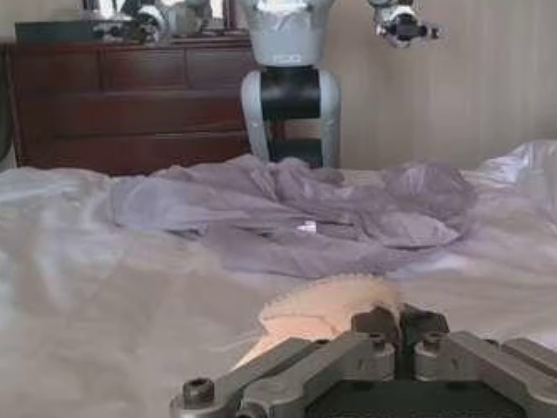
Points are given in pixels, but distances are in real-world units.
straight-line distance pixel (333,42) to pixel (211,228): 248.4 cm
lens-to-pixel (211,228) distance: 95.9 cm
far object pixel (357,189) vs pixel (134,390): Pixel (357,189)
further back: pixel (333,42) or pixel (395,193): Pixel (333,42)
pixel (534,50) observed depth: 320.8 cm
